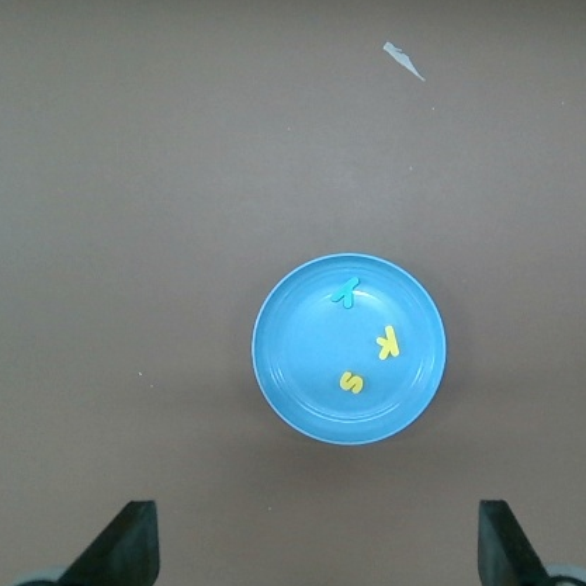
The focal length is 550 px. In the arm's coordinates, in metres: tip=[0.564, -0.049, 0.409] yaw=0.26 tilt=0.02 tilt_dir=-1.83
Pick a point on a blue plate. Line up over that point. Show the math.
Blue plate: pixel (347, 332)
Spot straight below the gripper: (348, 325)
Gap right in the picture: about -0.001 m
Gap up in the picture: about -0.007 m
Picture right, in the arm's axes = (cos(yaw), sin(yaw)) = (cos(0.26), sin(0.26)) = (0.966, 0.257)
Picture up, in the arm's axes = (-sin(yaw), cos(yaw)) = (-0.257, 0.966)
Move = gap right * picture right + gap up * picture up = -0.001 * (0.966, 0.257) + (-0.007) * (-0.257, 0.966) = (0.001, -0.007) m
Target = tip + move = (0.564, -0.049) + (0.001, -0.007) = (0.565, -0.056) m
Distance to move = sqrt(0.001^2 + (-0.007)^2) = 0.007 m
Lined up before moving (within 0.02 m)? 0.007 < 0.02, so yes
